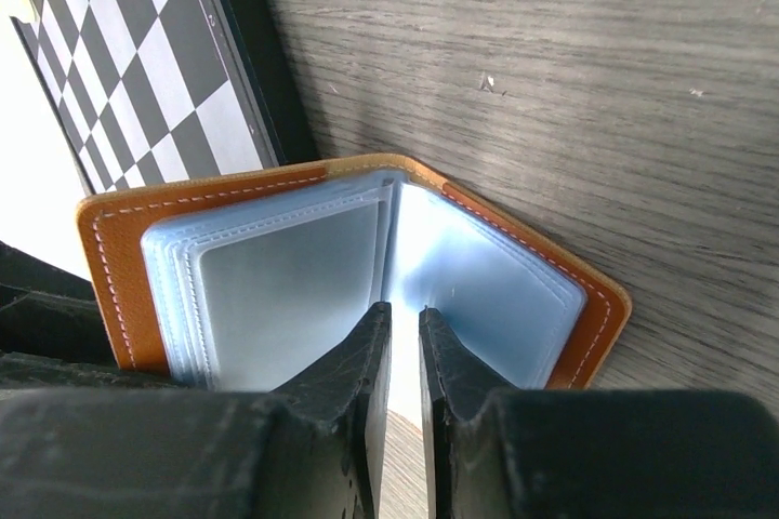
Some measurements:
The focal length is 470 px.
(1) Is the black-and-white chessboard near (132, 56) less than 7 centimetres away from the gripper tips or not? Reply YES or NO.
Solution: NO
